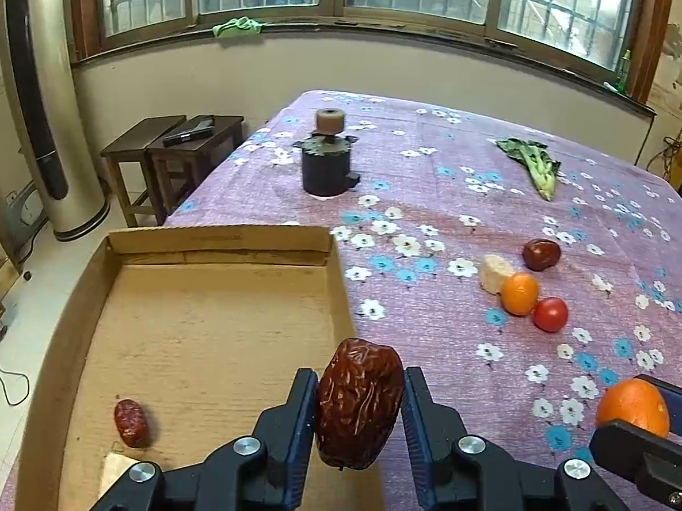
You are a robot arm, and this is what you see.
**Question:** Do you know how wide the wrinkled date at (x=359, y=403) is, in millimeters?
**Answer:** Around 27 mm, I'd say.

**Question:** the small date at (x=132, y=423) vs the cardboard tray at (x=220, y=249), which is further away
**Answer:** Looks like the cardboard tray.

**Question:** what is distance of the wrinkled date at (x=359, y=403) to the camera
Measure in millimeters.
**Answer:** 103 mm.

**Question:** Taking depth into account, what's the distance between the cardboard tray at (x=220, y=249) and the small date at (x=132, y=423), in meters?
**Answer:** Just about 0.165 m.

